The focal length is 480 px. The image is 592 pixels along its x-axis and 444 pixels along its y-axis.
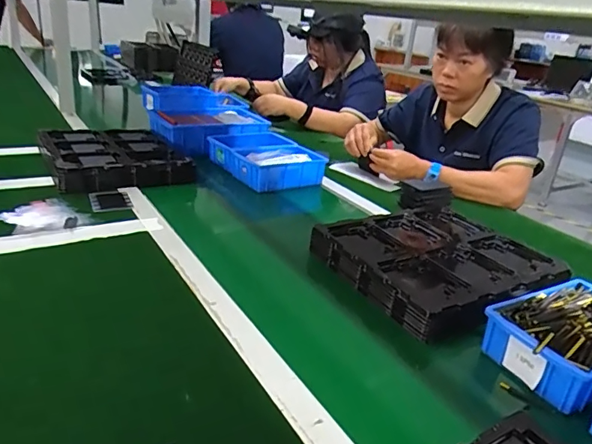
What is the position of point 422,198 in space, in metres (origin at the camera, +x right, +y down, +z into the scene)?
(0.265, -0.048, 1.005)

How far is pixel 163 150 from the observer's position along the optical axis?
3.563ft

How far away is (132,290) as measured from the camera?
66.6 cm

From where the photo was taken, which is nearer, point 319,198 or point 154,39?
point 319,198

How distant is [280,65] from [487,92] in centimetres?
121.7

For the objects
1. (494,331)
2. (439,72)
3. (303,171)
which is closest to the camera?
(494,331)

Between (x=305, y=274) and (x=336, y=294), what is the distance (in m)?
0.065

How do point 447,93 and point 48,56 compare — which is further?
point 48,56

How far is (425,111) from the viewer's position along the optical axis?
1.416 metres

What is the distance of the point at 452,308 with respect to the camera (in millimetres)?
623

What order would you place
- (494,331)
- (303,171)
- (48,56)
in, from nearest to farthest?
(494,331) < (303,171) < (48,56)

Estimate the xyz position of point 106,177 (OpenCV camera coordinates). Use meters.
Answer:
(-0.369, -0.087, 0.933)

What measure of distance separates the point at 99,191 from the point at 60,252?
0.228 meters

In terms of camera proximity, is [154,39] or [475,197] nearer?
[475,197]

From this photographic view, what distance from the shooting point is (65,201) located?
87.0 cm

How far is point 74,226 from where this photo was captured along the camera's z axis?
31.22 inches

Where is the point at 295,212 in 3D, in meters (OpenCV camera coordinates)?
(-0.001, -0.021, 1.095)

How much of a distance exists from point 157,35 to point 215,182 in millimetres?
1507

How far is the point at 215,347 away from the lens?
0.555m

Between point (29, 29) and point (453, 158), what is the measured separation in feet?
7.337

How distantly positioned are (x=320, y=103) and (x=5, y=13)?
147.1 cm

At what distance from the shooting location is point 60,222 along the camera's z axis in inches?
31.68

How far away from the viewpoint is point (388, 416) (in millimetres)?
865
